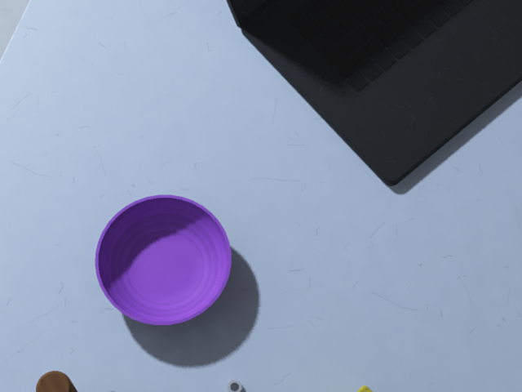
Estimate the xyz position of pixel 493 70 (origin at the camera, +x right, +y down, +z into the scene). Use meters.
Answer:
(0.240, -0.130, 1.363)

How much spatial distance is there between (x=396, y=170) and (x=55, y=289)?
0.359m

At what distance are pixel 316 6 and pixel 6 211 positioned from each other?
385 millimetres

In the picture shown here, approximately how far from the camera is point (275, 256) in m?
1.306

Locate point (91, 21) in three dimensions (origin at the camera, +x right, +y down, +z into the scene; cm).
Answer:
(-17.9, -18.4, 139.4)

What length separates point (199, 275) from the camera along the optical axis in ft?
4.246

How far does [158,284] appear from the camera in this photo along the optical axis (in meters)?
1.291

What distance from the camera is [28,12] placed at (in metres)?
1.397

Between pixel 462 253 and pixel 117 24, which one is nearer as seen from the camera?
pixel 462 253

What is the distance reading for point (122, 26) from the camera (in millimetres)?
1392

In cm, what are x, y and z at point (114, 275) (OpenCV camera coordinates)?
(-14.3, 7.8, 128.5)

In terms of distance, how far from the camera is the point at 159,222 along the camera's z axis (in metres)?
1.307

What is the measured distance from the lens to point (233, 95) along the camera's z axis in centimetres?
136.5

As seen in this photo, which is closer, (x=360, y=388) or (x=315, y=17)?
(x=360, y=388)

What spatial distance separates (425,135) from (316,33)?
6.22 inches

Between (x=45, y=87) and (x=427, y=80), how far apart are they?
39.6 cm

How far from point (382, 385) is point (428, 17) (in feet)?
1.287

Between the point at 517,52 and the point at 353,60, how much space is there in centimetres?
17.1

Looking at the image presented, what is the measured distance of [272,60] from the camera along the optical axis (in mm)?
1367

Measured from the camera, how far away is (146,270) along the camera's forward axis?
4.251 ft
